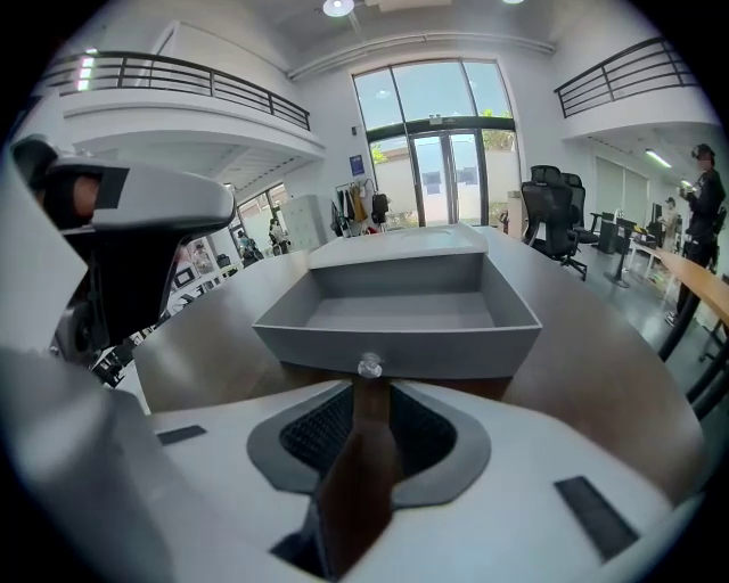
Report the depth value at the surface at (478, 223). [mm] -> ~3740 mm
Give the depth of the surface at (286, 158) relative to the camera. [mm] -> ~3356 mm
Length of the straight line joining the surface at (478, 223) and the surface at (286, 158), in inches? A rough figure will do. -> ~201 in
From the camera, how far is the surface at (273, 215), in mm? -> ~4713 mm
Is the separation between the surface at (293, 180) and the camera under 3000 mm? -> No
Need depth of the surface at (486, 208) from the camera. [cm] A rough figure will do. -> ~345 cm
